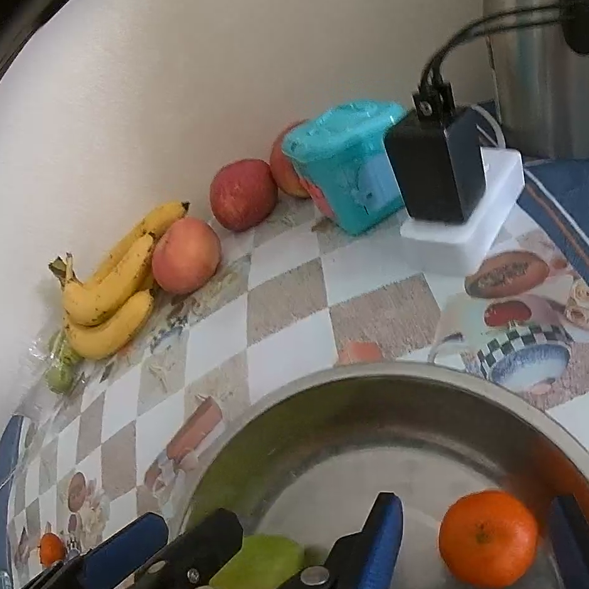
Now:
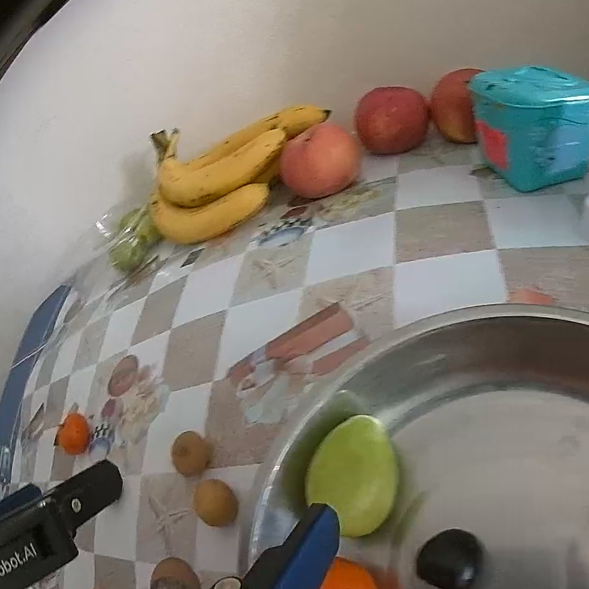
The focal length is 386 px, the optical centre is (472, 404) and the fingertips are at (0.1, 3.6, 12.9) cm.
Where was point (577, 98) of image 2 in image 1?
[372, 128]
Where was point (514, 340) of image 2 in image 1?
[329, 406]
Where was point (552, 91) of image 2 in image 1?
[346, 130]
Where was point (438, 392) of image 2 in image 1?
[285, 468]
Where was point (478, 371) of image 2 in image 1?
[312, 440]
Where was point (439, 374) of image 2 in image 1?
[280, 452]
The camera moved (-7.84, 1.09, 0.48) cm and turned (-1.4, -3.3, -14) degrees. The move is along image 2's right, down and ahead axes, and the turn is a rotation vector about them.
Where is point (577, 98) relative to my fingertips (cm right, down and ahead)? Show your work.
In image 1: (372, 128)
Lens distortion: too large to triangulate
Estimated depth ≈ 19.3 cm
Right of the camera ≈ 7.1 cm
Down from the camera ≈ -20.8 cm
Offset = (right, down, depth) − fingertips = (7.1, -20.8, 19.3) − (0.1, 3.6, 12.9) = (7.0, -24.4, 6.4) cm
Is that point where the fingertips would close? no
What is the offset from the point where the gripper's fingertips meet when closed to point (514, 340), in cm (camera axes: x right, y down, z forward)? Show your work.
In image 1: (329, 406)
Lens distortion: small
Without the rotation = (329, 406) rotated by (1.4, 3.3, 14) degrees = (358, 365)
Shift in x = 358 − 514 = -156 px
Pixels from centre = 358 − 472 = -114 px
Depth = (focal length × move right − pixels from centre × move ahead) ÷ shift = (386 × (-7.84) − (-114) × 0.48) ÷ (-156) = (-3026.24 − (-54.72)) ÷ (-156) = -2971.52 ÷ (-156) = 19.0 cm
Right of the camera = (x − centre x) × depth ÷ focal length = (514 − 472) × 19.0 ÷ 386 = 2.1 cm
Down from the camera = (y − centre y) × depth ÷ focal length = (340 − 404) × 19.0 ÷ 386 = -3.2 cm
Offset = (right, down, depth) − fingertips = (2.1, -3.2, 19.0) − (0.1, 3.6, 12.9) = (2.0, -6.8, 6.1) cm
Is that point where the fingertips would close? no
